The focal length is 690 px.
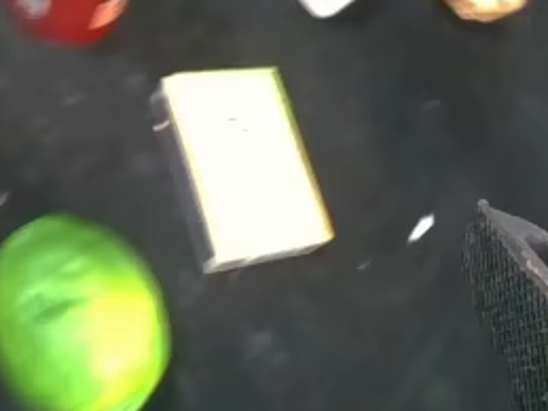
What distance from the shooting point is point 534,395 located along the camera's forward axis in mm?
106

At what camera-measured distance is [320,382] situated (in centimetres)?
33.3

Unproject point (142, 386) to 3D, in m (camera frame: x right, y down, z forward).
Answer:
(-0.048, 0.066, 0.240)

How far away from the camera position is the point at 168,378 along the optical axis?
296 millimetres

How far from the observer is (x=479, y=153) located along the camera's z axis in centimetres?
45.0

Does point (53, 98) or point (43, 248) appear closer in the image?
point (43, 248)

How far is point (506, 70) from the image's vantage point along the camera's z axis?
1.621 ft

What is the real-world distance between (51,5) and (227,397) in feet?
0.647

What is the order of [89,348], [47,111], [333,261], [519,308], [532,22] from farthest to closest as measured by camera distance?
[532,22]
[333,261]
[47,111]
[89,348]
[519,308]

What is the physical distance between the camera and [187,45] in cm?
37.2

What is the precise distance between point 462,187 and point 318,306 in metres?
0.135

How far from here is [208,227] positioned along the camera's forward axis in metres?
0.319

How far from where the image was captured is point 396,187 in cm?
40.7

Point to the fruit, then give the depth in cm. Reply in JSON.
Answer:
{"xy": [72, 325], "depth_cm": 22.5}

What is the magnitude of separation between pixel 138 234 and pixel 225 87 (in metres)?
0.089

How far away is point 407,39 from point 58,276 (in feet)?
0.993

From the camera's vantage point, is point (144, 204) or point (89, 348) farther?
point (144, 204)

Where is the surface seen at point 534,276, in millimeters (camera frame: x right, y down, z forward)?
(37, 11, 106)
